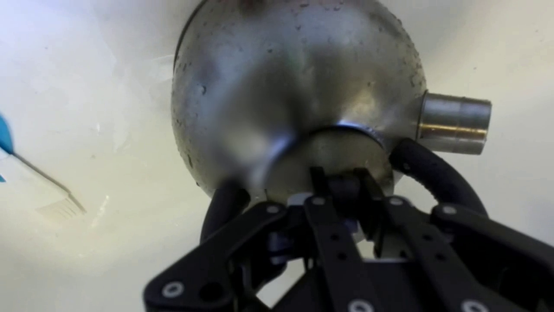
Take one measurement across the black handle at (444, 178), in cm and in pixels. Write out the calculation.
Real size ≈ 1.6 cm
Endpoints: (432, 194), (453, 167)
Apparent size = √((453 − 432)² + (194 − 167)²) = 34 px
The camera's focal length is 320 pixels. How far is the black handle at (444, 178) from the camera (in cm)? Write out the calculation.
Depth = focal length × real size / apparent size = 320 × 1.6 / 34 = 15.1 cm
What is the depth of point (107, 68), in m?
0.253
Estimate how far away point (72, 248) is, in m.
0.361
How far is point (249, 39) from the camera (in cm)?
15.0
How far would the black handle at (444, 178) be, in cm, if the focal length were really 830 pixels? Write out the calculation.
Depth = focal length × real size / apparent size = 830 × 1.6 / 34 = 39.1 cm
